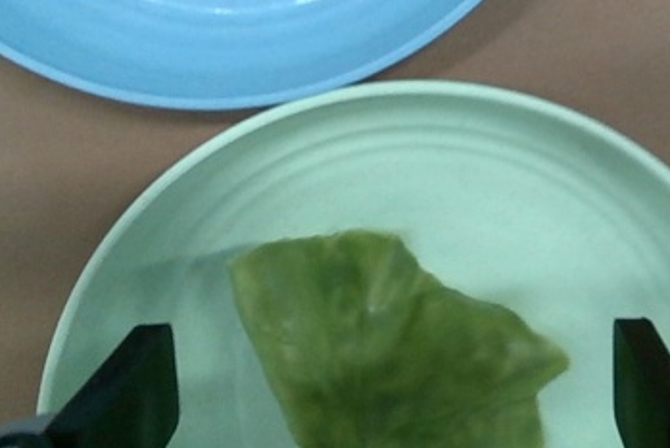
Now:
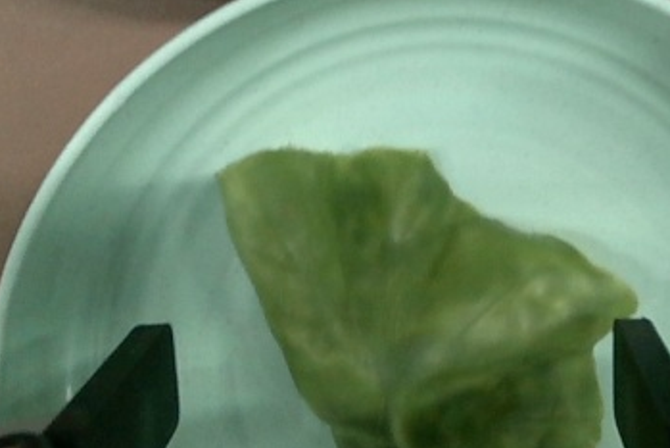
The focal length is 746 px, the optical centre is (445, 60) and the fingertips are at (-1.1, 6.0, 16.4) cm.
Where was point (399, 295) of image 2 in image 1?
[375, 356]
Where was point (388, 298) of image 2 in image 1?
[366, 359]
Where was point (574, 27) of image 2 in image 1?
[521, 134]
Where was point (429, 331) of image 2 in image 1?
[398, 386]
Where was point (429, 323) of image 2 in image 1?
[398, 380]
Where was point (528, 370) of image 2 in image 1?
[480, 416]
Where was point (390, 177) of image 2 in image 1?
[368, 257]
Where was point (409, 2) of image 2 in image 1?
[383, 115]
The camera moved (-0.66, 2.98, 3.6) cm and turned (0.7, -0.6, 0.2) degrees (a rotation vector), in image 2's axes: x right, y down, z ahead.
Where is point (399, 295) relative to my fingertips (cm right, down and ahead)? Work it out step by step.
Same point in image 1: (375, 356)
Lens distortion: small
Corrected for the turn = (375, 356) rotated by (-0.7, 0.6, -0.2) degrees = (384, 367)
Shift in y = 367 − 295 = 72 px
Pixels from centre = 367 − 60 = 307 px
Depth = (focal length × move down − pixels from centre × move ahead) ÷ shift = (746 × 2.98 − 307 × 3.6) ÷ 72 = (2223.08 − 1105.2) ÷ 72 = 1117.88 ÷ 72 = 15.5 cm
Right of the camera = (x − centre x) × depth ÷ focal length = (399 − 445) × 15.5 ÷ 746 = -1.0 cm
Down from the camera = (y − centre y) × depth ÷ focal length = (295 − 60) × 15.5 ÷ 746 = 4.9 cm
Offset = (right, down, depth) − fingertips = (-1.0, 4.9, 15.5) − (-1.1, 6.0, 16.4) = (0.1, -1.1, -0.9) cm
Between the fingers? maybe
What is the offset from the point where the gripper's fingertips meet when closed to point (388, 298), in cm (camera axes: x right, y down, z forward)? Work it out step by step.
Same point in image 1: (366, 359)
Lens distortion: small
Corrected for the turn = (366, 359) rotated by (-0.7, 0.6, -0.2) degrees = (375, 370)
Shift in y = 370 − 298 = 72 px
Pixels from centre = 370 − 60 = 310 px
Depth = (focal length × move down − pixels from centre × move ahead) ÷ shift = (746 × 2.98 − 310 × 3.6) ÷ 72 = (2223.08 − 1116) ÷ 72 = 1107.08 ÷ 72 = 15.4 cm
Right of the camera = (x − centre x) × depth ÷ focal length = (388 − 445) × 15.4 ÷ 746 = -1.2 cm
Down from the camera = (y − centre y) × depth ÷ focal length = (298 − 60) × 15.4 ÷ 746 = 4.9 cm
Offset = (right, down, depth) − fingertips = (-1.2, 4.9, 15.4) − (-1.1, 6.0, 16.4) = (-0.1, -1.1, -1.0) cm
Between the fingers? maybe
